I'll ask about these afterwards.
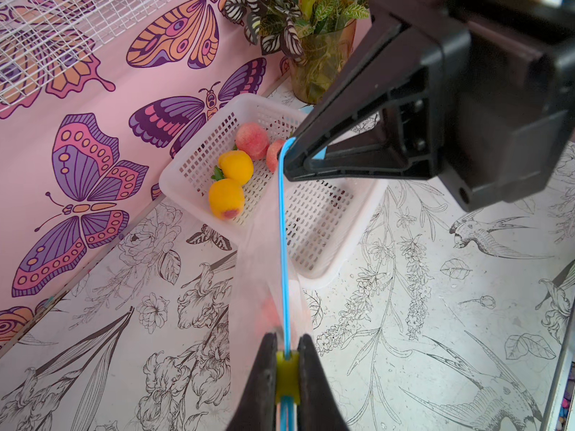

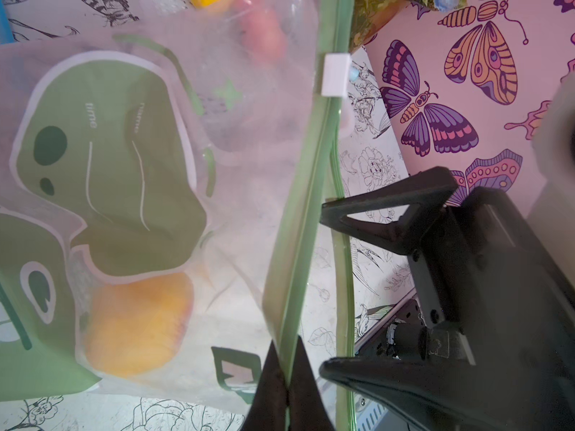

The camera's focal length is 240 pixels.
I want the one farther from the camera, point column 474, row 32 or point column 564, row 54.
Point column 474, row 32
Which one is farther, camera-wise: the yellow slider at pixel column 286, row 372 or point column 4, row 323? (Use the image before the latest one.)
Point column 4, row 323
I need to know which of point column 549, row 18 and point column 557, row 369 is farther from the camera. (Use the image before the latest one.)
Point column 557, row 369
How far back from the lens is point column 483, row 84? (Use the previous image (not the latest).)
8.5 centimeters
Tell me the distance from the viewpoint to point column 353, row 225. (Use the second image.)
16.3 centimeters
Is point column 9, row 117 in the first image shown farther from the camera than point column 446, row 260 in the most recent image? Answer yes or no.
Yes
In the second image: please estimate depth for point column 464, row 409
8.5 centimeters
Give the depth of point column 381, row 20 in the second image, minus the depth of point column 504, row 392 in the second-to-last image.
15.5 centimeters
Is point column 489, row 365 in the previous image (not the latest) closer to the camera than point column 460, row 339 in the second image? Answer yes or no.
No
